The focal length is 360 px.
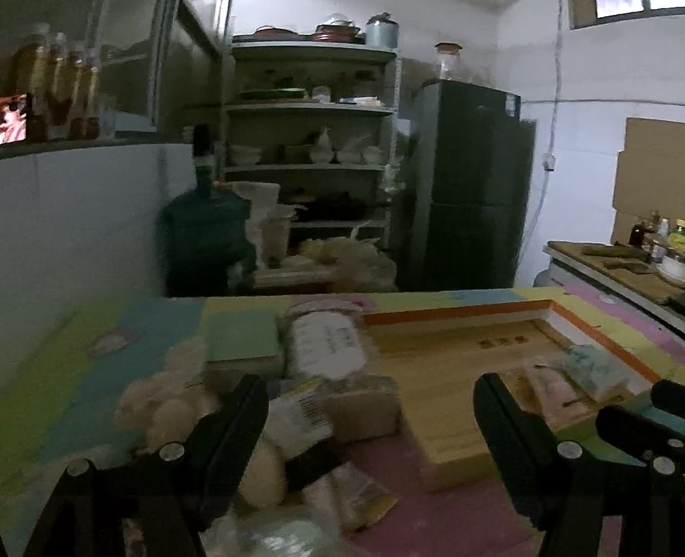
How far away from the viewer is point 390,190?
2.005m

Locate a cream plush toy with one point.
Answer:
(169, 401)

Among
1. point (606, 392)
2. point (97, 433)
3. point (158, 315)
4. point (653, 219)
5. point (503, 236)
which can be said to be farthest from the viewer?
point (503, 236)

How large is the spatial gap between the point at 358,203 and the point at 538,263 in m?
1.213

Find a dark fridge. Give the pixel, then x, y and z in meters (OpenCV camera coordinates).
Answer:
(468, 183), at (0.729, -0.562, 1.921)

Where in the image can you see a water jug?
(203, 234)

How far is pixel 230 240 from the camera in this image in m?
1.036

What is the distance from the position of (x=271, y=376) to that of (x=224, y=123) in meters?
1.864

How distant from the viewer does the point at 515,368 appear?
1.165 ft

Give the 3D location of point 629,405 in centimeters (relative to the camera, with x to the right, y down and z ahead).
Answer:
(27.6, 12.4, 24.1)

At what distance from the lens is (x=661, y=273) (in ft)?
2.829

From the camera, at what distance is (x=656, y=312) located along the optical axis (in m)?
0.712

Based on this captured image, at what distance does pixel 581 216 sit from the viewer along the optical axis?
161.1 centimetres

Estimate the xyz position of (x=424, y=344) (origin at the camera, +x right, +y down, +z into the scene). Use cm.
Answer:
(9.7, 7.9, 40.7)

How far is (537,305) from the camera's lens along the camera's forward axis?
0.458m

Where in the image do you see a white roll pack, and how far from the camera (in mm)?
[328, 343], 303 mm

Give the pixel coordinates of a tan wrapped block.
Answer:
[362,404]

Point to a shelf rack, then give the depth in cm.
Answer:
(314, 130), 207.1 cm

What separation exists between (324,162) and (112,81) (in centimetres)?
137.2

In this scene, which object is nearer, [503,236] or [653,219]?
[653,219]

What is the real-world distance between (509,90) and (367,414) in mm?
2646

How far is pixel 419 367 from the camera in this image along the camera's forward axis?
364 mm

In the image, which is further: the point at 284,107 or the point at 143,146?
the point at 284,107
